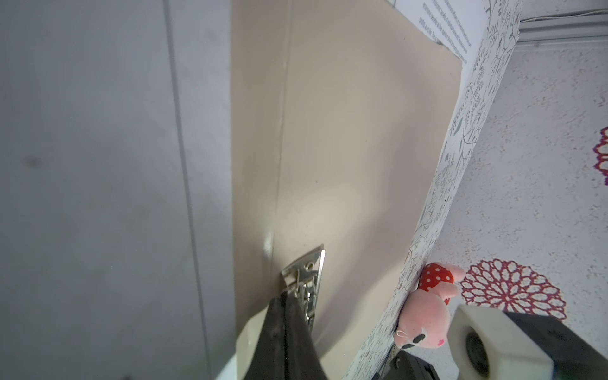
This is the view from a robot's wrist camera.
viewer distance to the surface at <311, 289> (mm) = 121
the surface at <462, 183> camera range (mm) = 538
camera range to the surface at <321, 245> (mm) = 114
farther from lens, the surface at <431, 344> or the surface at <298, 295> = surface at <431, 344>
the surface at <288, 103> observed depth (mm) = 67
